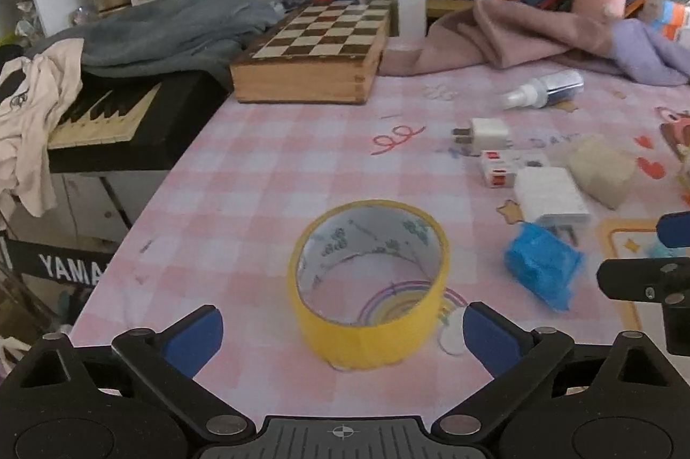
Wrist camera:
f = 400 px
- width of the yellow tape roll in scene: 7.9 cm
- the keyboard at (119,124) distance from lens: 40.1 cm
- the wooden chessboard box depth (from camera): 37.9 cm
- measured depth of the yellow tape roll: 24.1 cm
